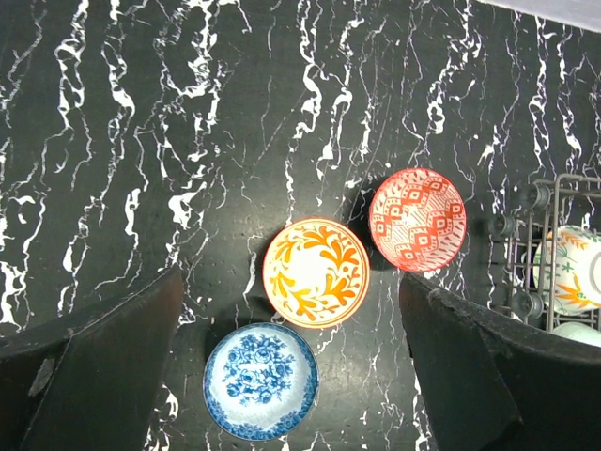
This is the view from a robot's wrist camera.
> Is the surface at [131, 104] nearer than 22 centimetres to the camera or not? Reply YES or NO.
NO
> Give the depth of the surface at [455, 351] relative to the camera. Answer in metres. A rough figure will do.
0.09
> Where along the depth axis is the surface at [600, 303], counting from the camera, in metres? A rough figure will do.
0.45
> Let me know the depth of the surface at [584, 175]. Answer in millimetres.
522
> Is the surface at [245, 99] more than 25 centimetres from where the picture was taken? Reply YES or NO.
YES
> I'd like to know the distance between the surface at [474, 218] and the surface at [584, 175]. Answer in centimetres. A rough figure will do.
19
